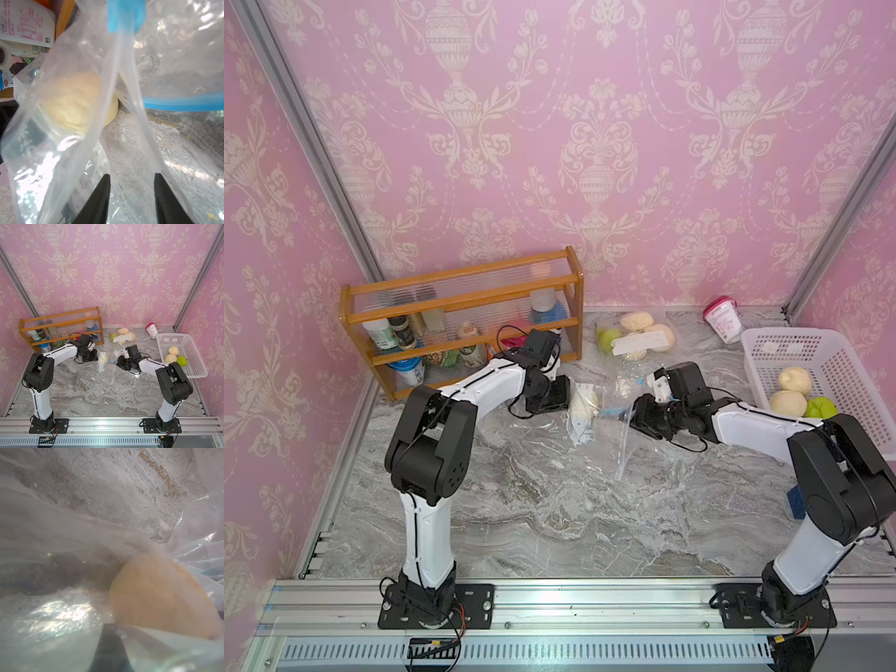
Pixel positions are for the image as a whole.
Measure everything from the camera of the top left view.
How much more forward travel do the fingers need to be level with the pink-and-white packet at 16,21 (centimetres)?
~18.3 cm
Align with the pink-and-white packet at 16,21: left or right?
left
